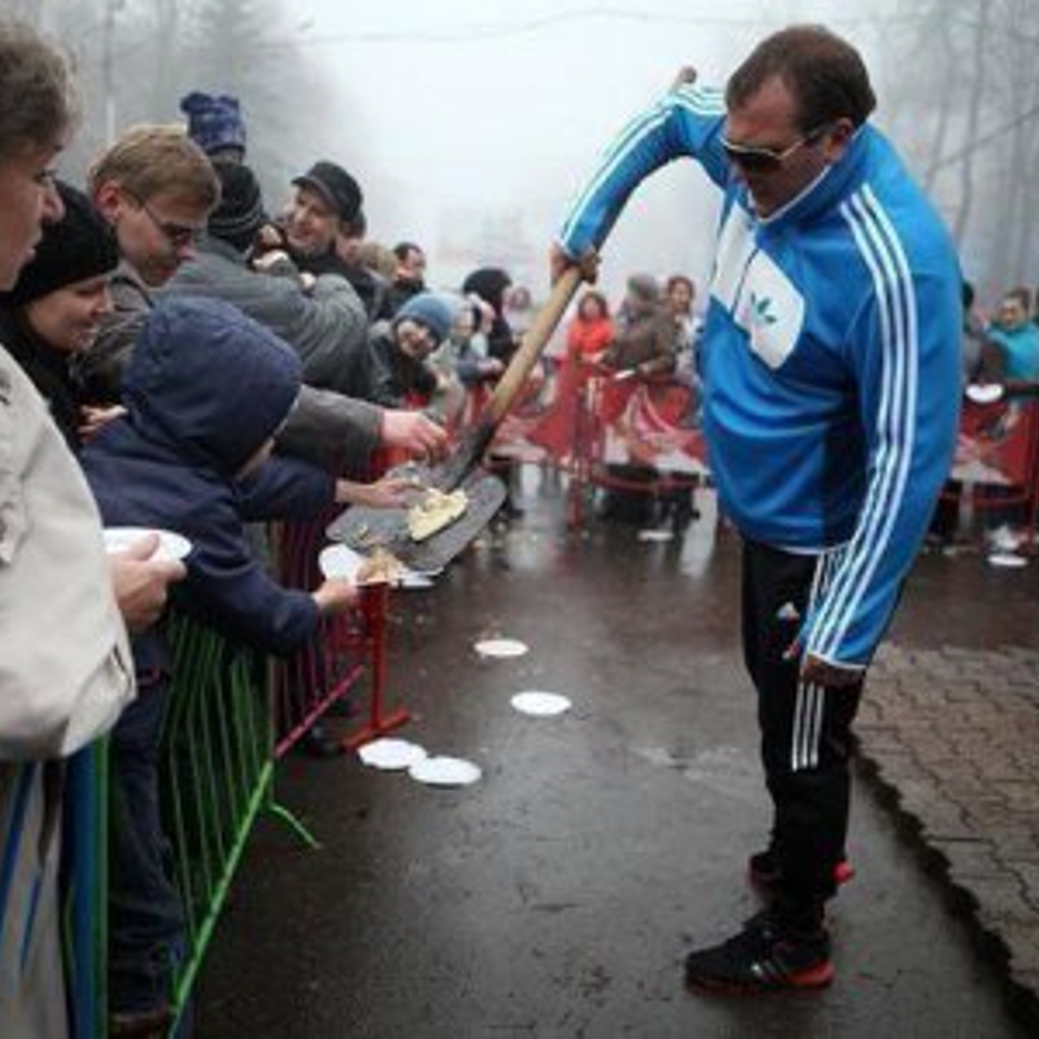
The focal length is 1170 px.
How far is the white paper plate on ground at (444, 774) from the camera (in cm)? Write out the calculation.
Edges: (407, 769), (481, 774)
True size ≈ 29.0 cm
Size in the image = √((481 - 407)² + (774 - 769)²) = 74 px
Distance from the camera = focal length × true size / size in the image = 1170 × 29.0 / 74 = 458.5 cm
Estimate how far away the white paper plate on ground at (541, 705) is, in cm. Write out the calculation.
Edges: (510, 701), (571, 705)
True size ≈ 28.5 cm
Size in the image = √((571 - 510)² + (705 - 701)²) = 61 px
Distance from the camera = focal length × true size / size in the image = 1170 × 28.5 / 61 = 546.6 cm
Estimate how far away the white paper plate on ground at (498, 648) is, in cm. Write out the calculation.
Edges: (474, 648), (528, 648)
True size ≈ 28.7 cm
Size in the image = 528 - 474 = 54 px
Distance from the camera = focal length × true size / size in the image = 1170 × 28.7 / 54 = 621.8 cm
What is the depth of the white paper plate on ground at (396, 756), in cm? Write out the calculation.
Edges: (357, 753), (428, 753)
True size ≈ 28.4 cm
Size in the image = 428 - 357 = 71 px
Distance from the camera = focal length × true size / size in the image = 1170 × 28.4 / 71 = 468.0 cm
